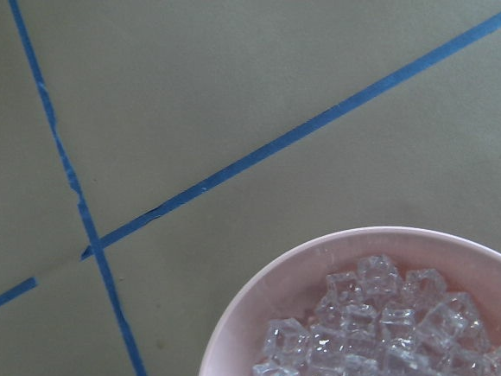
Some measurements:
Side to side, the width of the ice at <286, 346> is about 3 cm.
In camera coordinates, the ice at <286, 346> has a depth of 26 cm.
